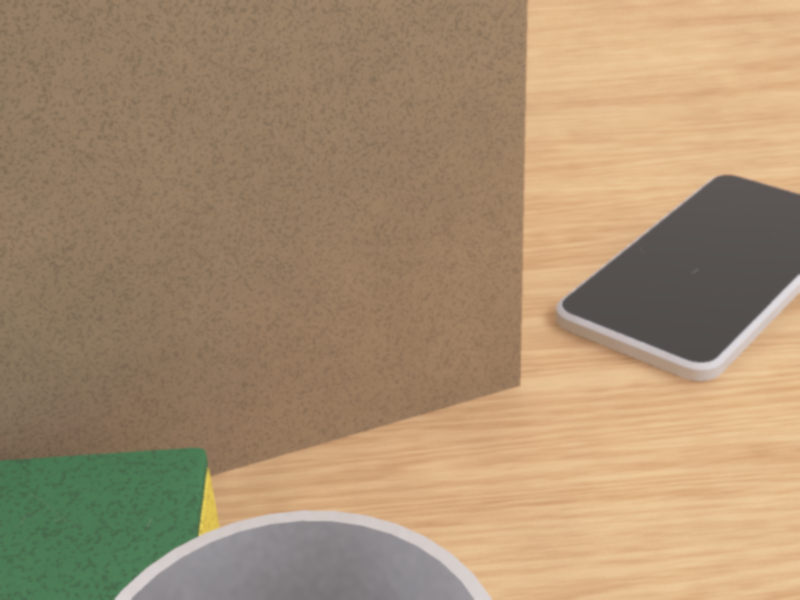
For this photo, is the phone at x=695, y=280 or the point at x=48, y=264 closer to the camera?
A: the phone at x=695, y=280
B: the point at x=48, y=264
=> B
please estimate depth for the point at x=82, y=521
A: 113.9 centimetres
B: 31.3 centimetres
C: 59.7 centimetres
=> B
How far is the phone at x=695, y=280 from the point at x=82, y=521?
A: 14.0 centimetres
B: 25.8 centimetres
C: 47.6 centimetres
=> B
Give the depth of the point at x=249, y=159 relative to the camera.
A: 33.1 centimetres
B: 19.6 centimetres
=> A
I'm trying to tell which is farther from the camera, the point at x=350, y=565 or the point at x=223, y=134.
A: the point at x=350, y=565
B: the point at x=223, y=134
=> B
